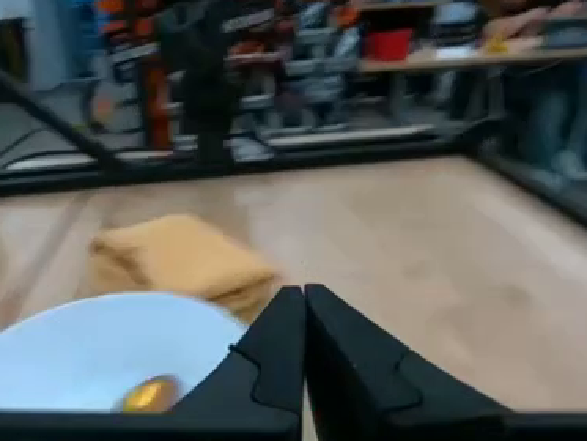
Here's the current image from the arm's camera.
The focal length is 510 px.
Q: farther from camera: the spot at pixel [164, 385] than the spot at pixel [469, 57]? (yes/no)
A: no
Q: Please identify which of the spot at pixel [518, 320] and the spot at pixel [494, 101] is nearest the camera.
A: The spot at pixel [518, 320] is the nearer one.
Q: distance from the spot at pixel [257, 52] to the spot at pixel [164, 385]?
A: 217.1 cm
